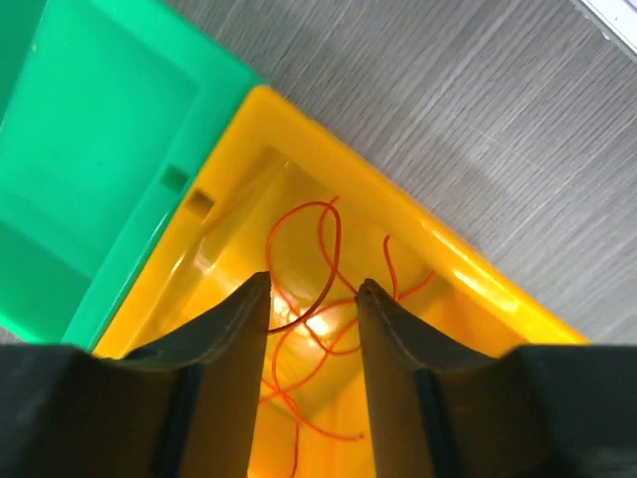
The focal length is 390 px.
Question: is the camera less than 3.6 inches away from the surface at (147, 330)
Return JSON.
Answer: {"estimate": false}

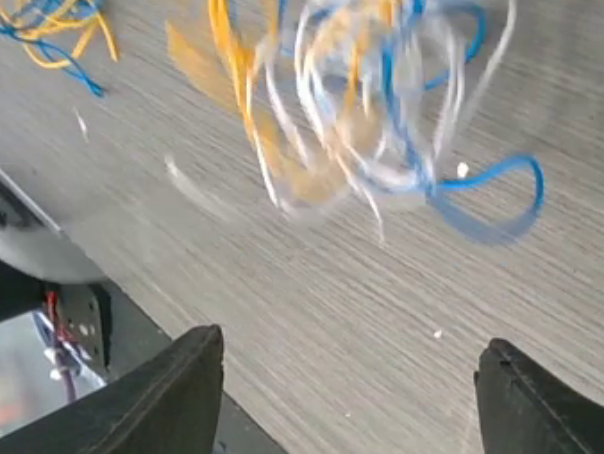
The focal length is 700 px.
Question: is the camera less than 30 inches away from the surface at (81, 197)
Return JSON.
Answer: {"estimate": true}

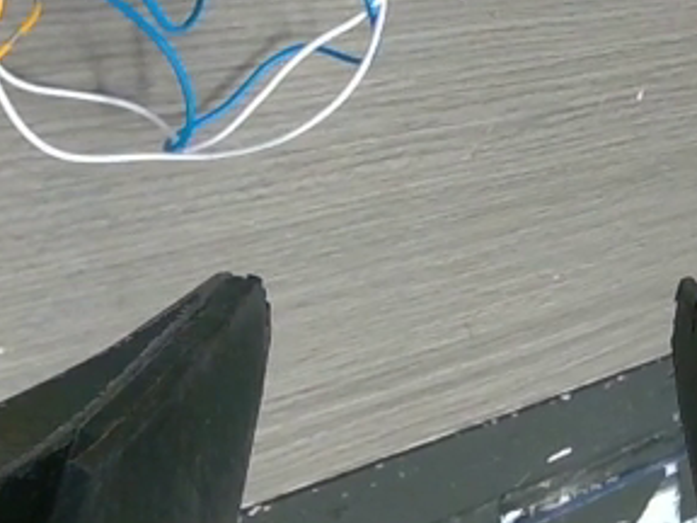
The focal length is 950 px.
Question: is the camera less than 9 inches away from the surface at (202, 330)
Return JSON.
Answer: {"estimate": true}

